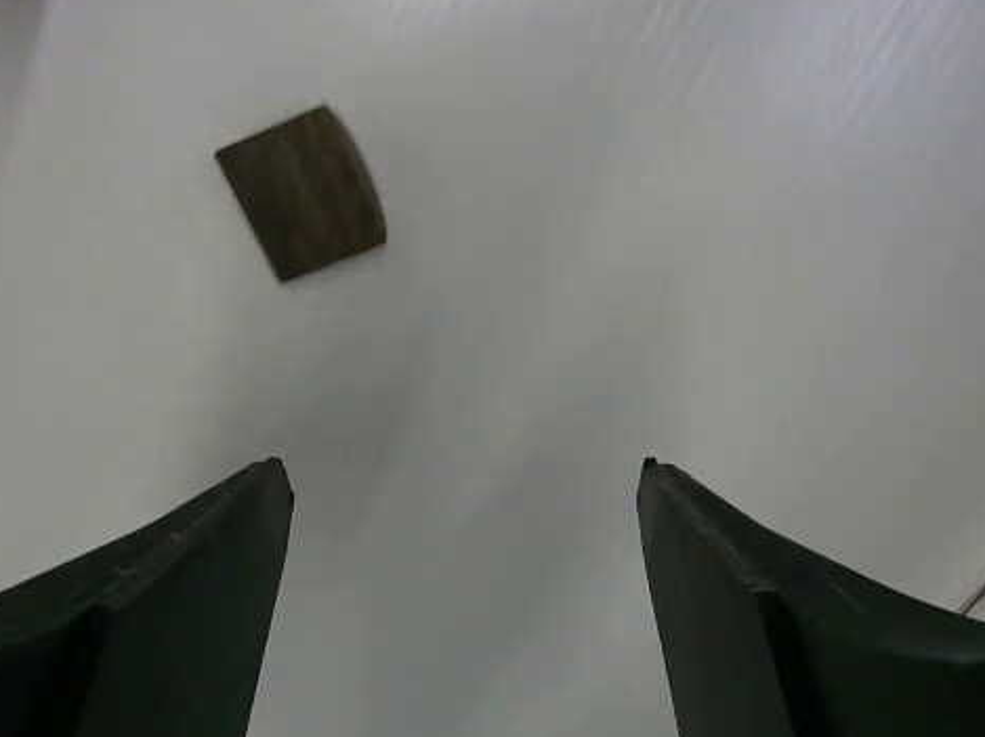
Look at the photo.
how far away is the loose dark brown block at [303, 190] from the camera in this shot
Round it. About 8 in from the camera.
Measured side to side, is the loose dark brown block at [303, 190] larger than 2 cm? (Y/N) Y
